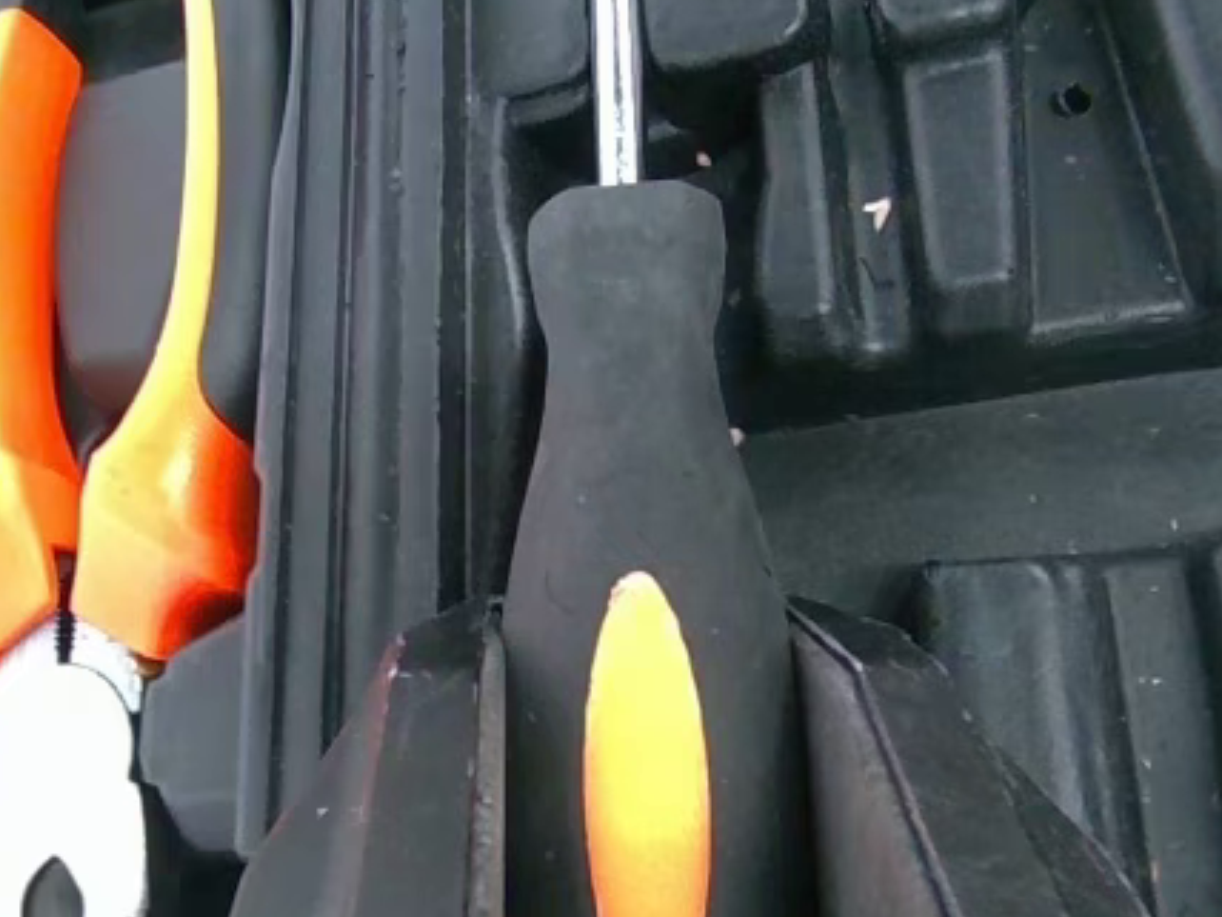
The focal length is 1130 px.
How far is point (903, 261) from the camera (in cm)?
10.6
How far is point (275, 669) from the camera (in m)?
0.108
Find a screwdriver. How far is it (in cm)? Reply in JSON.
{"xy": [649, 749], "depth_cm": 7.6}
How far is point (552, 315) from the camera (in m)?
0.090
